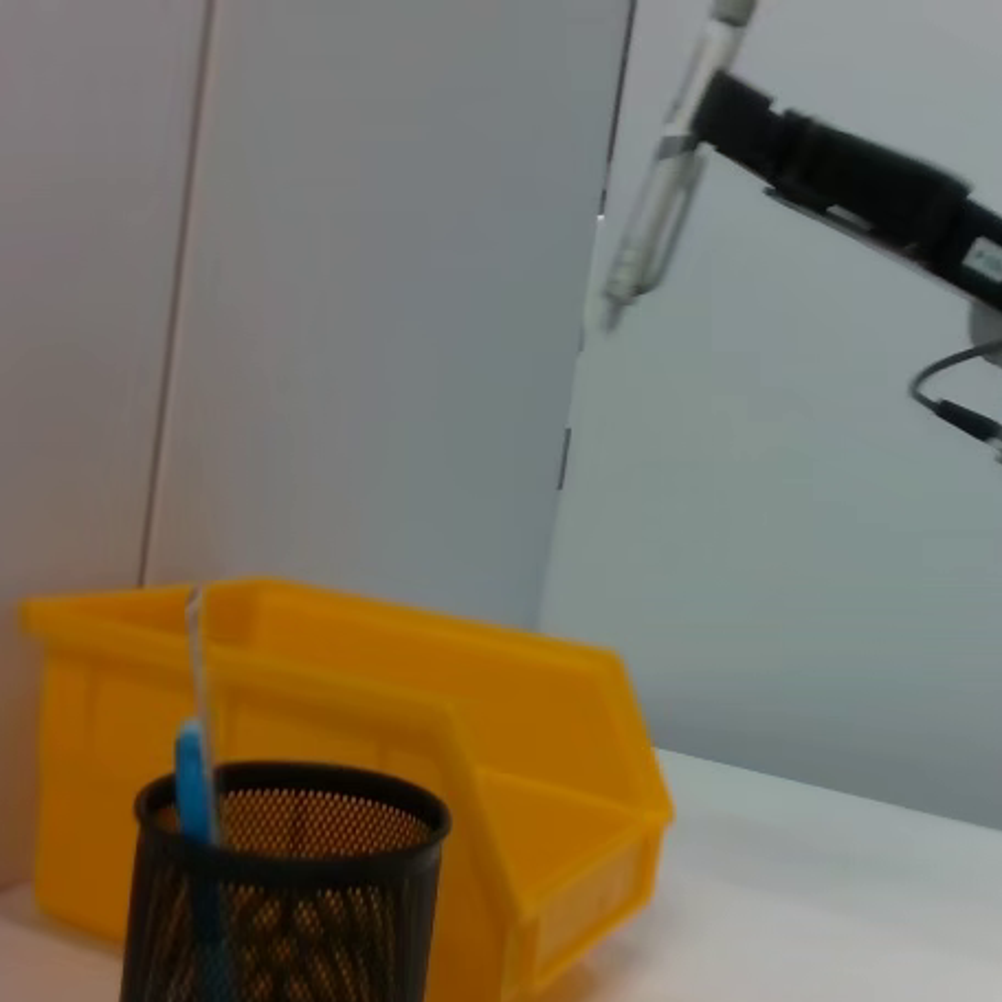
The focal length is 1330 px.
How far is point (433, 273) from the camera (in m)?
0.746
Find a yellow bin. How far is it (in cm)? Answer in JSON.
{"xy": [517, 724], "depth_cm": 56.0}
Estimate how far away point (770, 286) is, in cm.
91.0
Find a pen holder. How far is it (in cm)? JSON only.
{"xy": [282, 934], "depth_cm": 32.6}
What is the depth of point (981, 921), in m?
0.647
